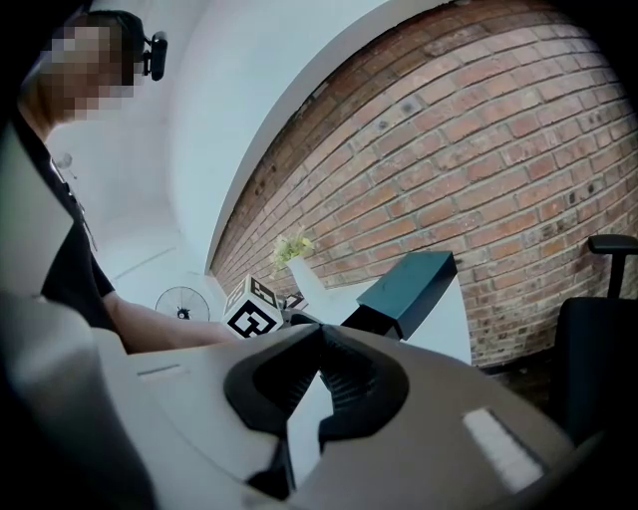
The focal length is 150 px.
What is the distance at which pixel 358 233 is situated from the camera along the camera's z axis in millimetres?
536

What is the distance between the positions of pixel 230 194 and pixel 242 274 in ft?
3.08

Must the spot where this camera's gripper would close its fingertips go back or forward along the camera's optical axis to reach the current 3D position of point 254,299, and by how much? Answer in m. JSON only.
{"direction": "forward", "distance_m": 0.075}

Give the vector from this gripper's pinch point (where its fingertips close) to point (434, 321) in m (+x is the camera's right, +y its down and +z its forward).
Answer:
(0.246, 0.091, 0.151)

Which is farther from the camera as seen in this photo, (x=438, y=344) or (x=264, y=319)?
(x=438, y=344)

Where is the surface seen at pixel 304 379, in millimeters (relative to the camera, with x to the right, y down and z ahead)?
(-12, 87, 86)

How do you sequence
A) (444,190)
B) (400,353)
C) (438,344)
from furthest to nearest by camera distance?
(444,190) → (438,344) → (400,353)

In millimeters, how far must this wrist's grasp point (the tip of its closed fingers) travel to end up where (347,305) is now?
460

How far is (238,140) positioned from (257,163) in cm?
14.0

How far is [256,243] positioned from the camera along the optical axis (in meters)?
0.97

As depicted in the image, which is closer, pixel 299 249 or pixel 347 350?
pixel 347 350

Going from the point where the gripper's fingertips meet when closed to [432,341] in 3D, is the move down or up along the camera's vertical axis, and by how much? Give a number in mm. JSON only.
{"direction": "down", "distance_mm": 113}

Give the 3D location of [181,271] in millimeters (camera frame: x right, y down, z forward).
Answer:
(-2450, 318, 2076)

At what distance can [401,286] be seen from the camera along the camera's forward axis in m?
0.33

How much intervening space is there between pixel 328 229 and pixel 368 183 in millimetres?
237

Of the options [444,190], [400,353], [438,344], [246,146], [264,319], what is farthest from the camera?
[246,146]

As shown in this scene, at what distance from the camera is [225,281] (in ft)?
6.53

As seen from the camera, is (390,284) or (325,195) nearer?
(390,284)

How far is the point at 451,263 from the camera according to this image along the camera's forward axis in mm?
308

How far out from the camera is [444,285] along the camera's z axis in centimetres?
29.8

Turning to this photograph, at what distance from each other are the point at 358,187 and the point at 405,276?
0.31 m

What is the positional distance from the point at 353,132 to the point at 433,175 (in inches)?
10.61

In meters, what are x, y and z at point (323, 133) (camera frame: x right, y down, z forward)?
(0.008, -0.410, 0.436)

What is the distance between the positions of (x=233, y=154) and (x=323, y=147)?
385 millimetres

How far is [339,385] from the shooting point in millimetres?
83

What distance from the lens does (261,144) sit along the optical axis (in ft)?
1.60

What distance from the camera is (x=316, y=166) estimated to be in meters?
0.51
